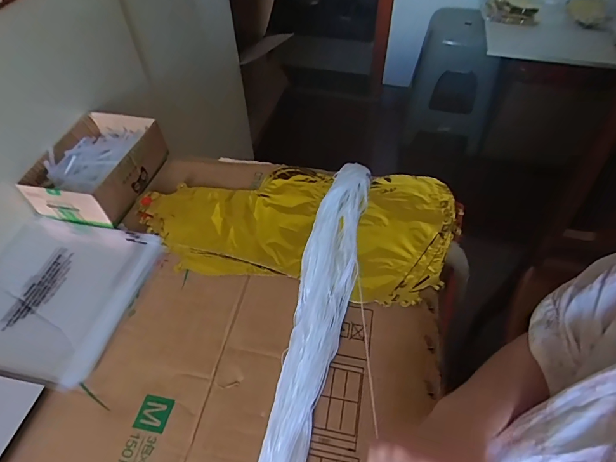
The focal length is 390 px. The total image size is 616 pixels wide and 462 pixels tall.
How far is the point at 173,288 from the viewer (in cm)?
50.5

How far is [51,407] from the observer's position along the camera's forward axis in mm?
410

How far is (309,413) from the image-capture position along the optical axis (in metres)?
0.396

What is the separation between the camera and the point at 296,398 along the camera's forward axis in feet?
1.292

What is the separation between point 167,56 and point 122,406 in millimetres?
1089

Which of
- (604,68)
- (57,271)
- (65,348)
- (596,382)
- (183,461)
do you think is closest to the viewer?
(596,382)

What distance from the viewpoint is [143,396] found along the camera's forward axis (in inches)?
16.41

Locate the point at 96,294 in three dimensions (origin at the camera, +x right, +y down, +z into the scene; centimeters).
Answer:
(-27.1, 8.1, 49.6)

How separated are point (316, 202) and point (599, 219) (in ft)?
3.096

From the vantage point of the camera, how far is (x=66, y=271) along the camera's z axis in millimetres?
521

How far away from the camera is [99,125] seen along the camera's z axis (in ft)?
2.160

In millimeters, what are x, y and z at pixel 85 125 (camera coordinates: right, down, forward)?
(-372, -175, 646)

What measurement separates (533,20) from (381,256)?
2351mm

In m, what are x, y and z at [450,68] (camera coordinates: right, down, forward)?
(0.851, -0.969, 2.308)

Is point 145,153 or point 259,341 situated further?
point 145,153

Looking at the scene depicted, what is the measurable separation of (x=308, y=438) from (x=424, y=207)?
1.203 feet

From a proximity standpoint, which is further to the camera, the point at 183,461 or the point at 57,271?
the point at 57,271

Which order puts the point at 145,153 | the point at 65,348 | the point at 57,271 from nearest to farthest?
1. the point at 65,348
2. the point at 57,271
3. the point at 145,153

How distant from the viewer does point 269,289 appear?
0.493 meters

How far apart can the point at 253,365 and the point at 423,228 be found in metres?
0.311

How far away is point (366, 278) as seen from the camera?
506mm

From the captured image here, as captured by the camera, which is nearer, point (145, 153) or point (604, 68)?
point (145, 153)

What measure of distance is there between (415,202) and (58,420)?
1.729 ft
